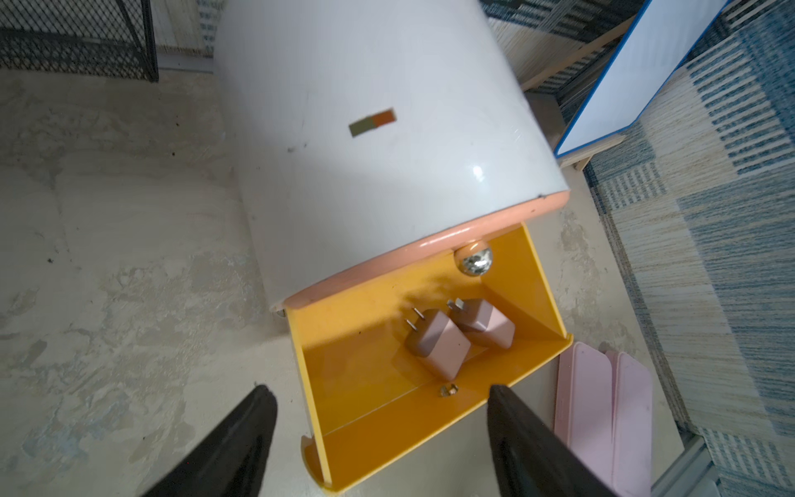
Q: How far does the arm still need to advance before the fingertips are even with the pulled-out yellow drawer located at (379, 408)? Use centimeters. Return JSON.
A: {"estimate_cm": 8.8}
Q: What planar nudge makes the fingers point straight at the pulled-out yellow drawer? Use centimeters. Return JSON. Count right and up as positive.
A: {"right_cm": -0.4, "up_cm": -13.6}
